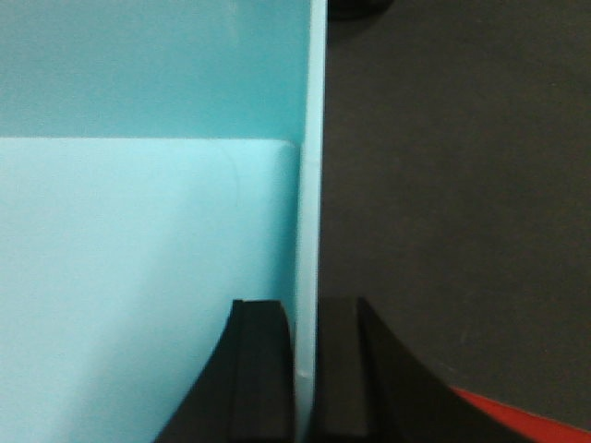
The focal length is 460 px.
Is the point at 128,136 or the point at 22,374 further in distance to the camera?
the point at 128,136

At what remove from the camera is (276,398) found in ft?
0.260

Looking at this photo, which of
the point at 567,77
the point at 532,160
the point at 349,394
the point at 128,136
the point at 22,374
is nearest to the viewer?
the point at 349,394

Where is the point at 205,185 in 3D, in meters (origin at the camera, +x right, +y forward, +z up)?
(-0.046, 0.231, 0.011)

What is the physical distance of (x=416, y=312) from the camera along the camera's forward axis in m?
0.432

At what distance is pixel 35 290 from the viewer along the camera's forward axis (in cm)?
20.9

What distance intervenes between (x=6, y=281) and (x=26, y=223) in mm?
27

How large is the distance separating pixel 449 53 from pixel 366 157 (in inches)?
10.42

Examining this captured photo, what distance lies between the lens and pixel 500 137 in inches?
23.21

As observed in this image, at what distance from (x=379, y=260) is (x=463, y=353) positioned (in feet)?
0.368

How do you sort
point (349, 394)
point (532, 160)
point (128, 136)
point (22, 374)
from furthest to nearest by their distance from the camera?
point (532, 160) > point (128, 136) > point (22, 374) > point (349, 394)

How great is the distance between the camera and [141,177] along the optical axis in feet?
0.760

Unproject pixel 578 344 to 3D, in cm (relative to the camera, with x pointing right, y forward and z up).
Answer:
(25.0, 41.0, -12.2)

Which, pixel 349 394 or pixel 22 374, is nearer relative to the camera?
pixel 349 394

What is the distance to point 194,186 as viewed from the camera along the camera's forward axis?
0.230 meters

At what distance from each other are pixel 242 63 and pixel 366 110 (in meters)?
0.443

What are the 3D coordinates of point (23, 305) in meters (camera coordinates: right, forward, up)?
(-0.123, 0.207, -0.044)

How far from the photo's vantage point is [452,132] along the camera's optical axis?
0.597 meters

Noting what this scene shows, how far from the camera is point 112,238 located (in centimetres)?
21.6

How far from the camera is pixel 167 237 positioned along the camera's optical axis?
21.8cm

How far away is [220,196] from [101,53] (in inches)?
3.22

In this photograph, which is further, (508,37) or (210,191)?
(508,37)
